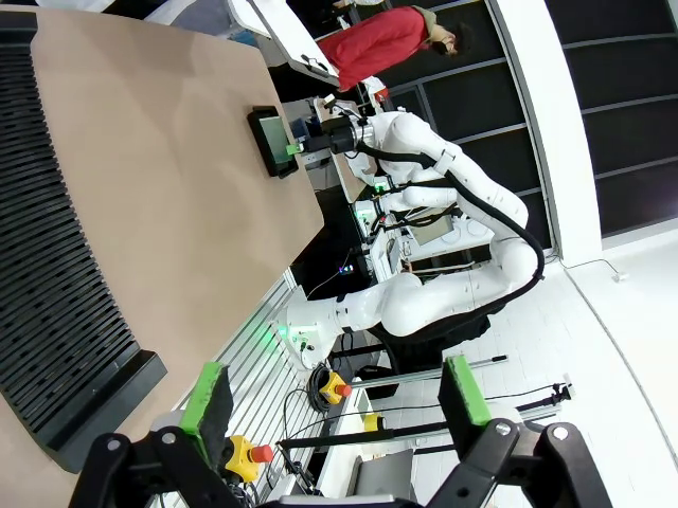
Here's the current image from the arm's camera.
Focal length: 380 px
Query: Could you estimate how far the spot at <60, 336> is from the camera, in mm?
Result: Its depth is about 312 millimetres.
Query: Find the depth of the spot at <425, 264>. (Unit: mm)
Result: Estimated at 5215 millimetres.
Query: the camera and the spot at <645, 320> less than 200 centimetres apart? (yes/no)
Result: no
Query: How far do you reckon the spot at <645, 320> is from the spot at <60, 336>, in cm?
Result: Roughly 426.4 centimetres.
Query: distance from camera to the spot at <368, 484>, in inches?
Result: Maybe 42.1 inches.
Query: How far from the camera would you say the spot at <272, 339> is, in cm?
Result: It's roughly 101.5 centimetres from the lens.
